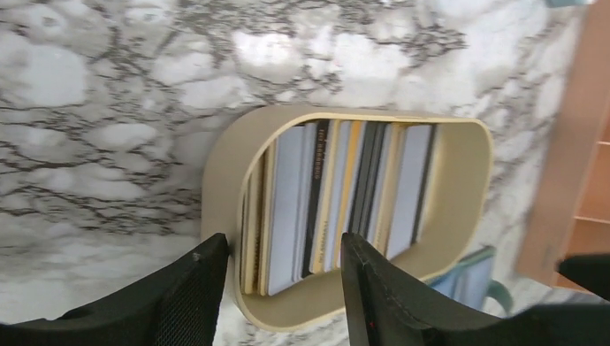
**Nearer to camera: point (x=593, y=27), or point (x=5, y=206)? Answer in a sentence.**
Point (x=5, y=206) is nearer.

**Nearer to camera: point (x=239, y=260), or point (x=245, y=25)? Answer in a sentence.**
Point (x=239, y=260) is nearer.

**Nearer to camera: point (x=244, y=65), or point (x=53, y=57)? Answer in a sentence.**
Point (x=53, y=57) is nearer.

**What's the camera's distance to point (x=342, y=151)? Tell me briefly.**
Somewhere near 0.204 meters.

**How far is point (x=244, y=65) away from point (x=5, y=206)? Tell me briefly.**
0.109 meters

**What is the direct line distance between point (x=342, y=151) and point (x=245, y=25)? Tell me briefly.**
0.078 meters or so.

